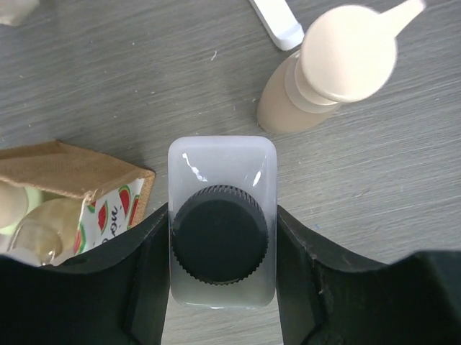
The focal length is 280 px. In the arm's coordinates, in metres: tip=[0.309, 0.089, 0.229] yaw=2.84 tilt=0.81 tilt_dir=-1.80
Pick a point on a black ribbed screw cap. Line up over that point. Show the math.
Black ribbed screw cap: at (220, 236)
Where the gripper would land: (222, 209)
Error right in the image ≈ 0.004 m
Error up in the image ≈ 0.000 m
Image right, in the arm's axes = (cos(yaw), sin(yaw)) = (cos(2.84), sin(2.84)) = (-0.955, 0.297)
Image up, in the arm's axes = (-sin(yaw), cos(yaw)) = (-0.297, -0.955)
Move = error right · image right + error up · image up = 0.004 · (-0.955, 0.297) + 0.000 · (-0.297, -0.955) = (-0.004, 0.001) m
Goal = tip + move = (0.309, 0.089) + (-0.004, 0.001) = (0.305, 0.090) m
Length of the move = √((-0.004)² + 0.001²) = 0.004 m
Lined up already (within 0.02 m)? 0.004 < 0.02, so yes
